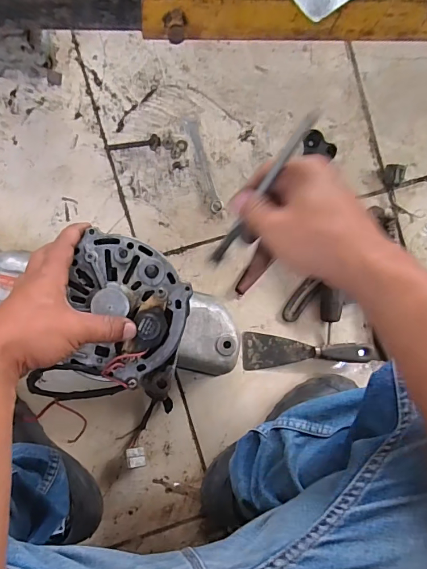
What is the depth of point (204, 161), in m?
0.61
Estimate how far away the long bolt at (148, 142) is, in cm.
59.3
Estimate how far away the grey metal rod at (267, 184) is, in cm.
33.1
